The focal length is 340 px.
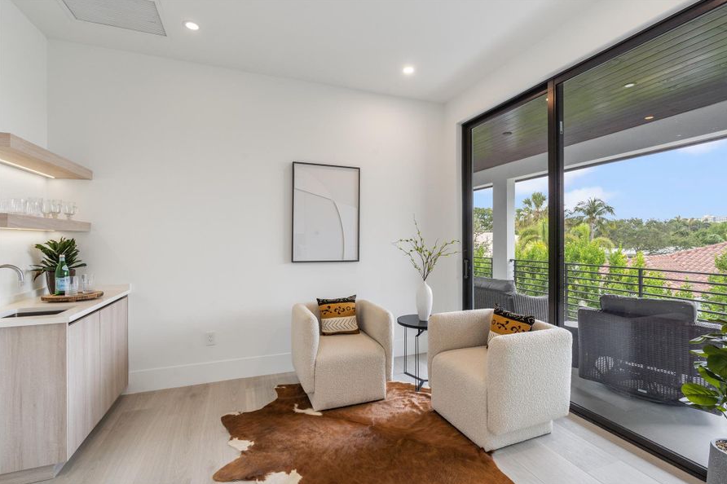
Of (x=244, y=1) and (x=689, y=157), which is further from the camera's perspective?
(x=244, y=1)

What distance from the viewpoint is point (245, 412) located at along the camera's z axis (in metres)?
2.53

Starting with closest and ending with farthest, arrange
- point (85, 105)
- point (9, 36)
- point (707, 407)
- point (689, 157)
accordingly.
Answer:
point (707, 407) < point (689, 157) < point (9, 36) < point (85, 105)

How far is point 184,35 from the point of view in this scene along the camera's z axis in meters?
2.67

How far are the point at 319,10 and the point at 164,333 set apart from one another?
292 cm

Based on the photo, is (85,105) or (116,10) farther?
(85,105)

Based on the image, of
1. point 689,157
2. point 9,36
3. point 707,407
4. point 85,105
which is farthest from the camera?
point 85,105

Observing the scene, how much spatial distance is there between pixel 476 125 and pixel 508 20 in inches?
49.1

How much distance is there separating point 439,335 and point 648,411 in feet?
4.42

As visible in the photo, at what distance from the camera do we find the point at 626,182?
2.24 meters

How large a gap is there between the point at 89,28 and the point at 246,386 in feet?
10.3

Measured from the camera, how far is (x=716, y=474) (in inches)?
60.3

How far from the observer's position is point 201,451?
2.08m

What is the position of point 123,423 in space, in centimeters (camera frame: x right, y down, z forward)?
(-172, 130, 241)

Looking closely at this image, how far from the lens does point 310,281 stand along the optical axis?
346cm

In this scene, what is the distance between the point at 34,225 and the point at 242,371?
1959 millimetres

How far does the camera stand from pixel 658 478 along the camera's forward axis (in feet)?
6.00

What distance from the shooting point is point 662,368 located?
204 centimetres

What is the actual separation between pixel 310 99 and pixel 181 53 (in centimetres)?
119

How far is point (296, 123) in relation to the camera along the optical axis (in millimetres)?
3407

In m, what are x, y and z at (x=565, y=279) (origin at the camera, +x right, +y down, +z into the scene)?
(1.57, 0.30, 2.61)

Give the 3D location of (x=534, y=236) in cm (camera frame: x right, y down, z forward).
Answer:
(147, -5, 288)
